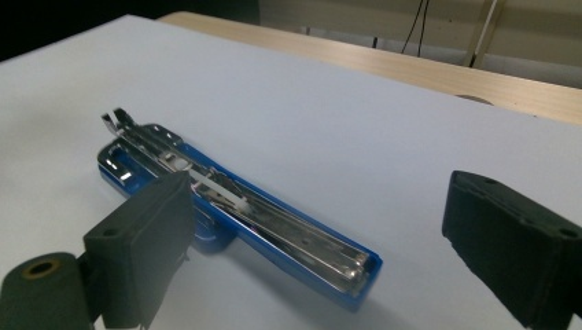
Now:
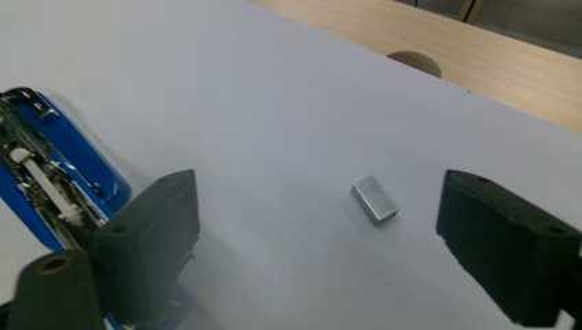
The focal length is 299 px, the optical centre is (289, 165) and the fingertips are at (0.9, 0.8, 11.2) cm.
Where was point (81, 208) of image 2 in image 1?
[250, 200]
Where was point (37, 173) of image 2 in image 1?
[201, 178]
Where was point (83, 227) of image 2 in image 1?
[258, 213]
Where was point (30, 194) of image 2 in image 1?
[201, 192]
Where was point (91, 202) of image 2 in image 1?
[258, 196]
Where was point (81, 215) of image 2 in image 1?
[253, 205]
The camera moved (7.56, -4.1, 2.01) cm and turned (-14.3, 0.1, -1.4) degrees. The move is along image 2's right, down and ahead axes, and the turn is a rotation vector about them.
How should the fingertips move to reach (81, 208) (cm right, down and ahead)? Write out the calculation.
Match in image 1: (250, 200)
Lens distortion: small
With the camera's turn undone = (250, 200) rotated by (14.3, -0.1, 1.4) degrees = (249, 124)
Shift in x = 249 − 81 = 168 px
Pixels from centre = 249 − 289 = -40 px
Depth = (focal length × move right − pixels from centre × move ahead) ÷ shift = (299 × 7.56 − (-40) × 2.01) ÷ 168 = (2260.44 − (-80.4)) ÷ 168 = 2340.84 ÷ 168 = 13.9 cm
Right of the camera = (x − centre x) × depth ÷ focal length = (81 − 289) × 13.9 ÷ 299 = -9.7 cm
Down from the camera = (y − centre y) × depth ÷ focal length = (208 − 165) × 13.9 ÷ 299 = 2.0 cm
Offset = (right, down, depth) − fingertips = (-9.7, 2.0, 13.9) − (0.9, 0.8, 11.2) = (-10.6, 1.2, 2.7) cm
If I closed now, would that point be between the fingertips? no
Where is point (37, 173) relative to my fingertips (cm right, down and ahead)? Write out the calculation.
Match in image 1: (201, 178)
Lens distortion: small
With the camera's turn undone = (201, 178) rotated by (14.3, -0.1, 1.4) degrees = (199, 100)
Shift in x = 199 − 37 = 162 px
Pixels from centre = 199 − 289 = -90 px
Depth = (focal length × move right − pixels from centre × move ahead) ÷ shift = (299 × 7.56 − (-90) × 2.01) ÷ 162 = (2260.44 − (-180.9)) ÷ 162 = 2441.34 ÷ 162 = 15.1 cm
Right of the camera ≈ -12.9 cm
Down from the camera ≈ 0.4 cm
Offset = (right, down, depth) − fingertips = (-12.9, 0.4, 15.1) − (0.9, 0.8, 11.2) = (-13.8, -0.4, 3.9) cm
If I closed now, would that point be between the fingertips? no
